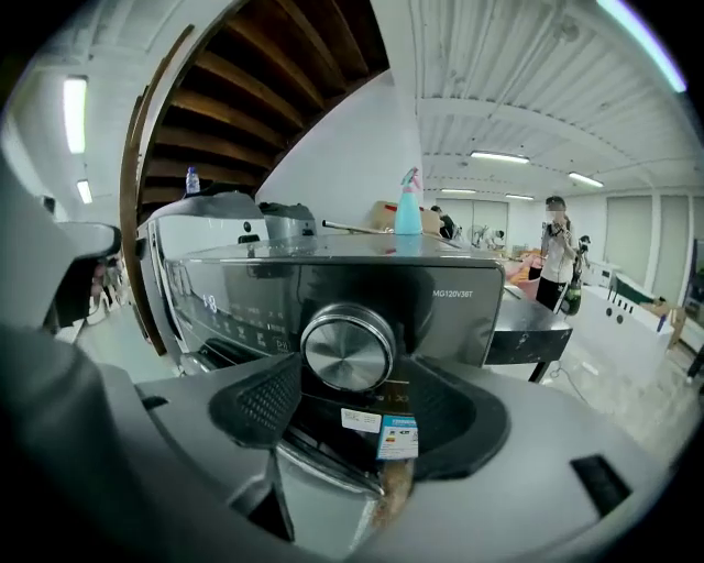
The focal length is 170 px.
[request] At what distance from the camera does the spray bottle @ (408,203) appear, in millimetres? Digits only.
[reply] 456
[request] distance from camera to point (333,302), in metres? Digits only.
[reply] 0.115
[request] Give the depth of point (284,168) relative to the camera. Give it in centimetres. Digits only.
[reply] 151.9
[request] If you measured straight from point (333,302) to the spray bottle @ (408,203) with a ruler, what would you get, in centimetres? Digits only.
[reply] 45.0
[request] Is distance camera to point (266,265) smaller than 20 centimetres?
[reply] yes
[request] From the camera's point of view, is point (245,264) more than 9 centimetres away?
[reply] yes
